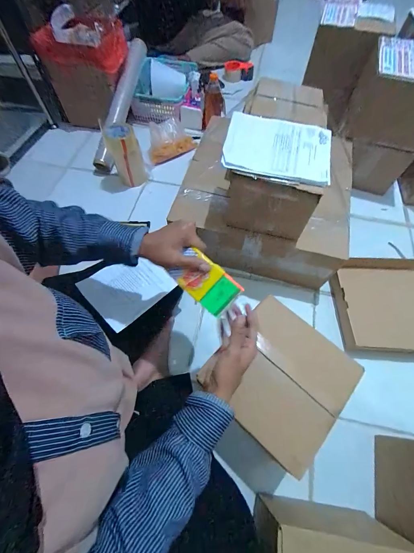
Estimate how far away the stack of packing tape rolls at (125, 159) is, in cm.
86.2
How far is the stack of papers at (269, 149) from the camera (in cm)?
50.0
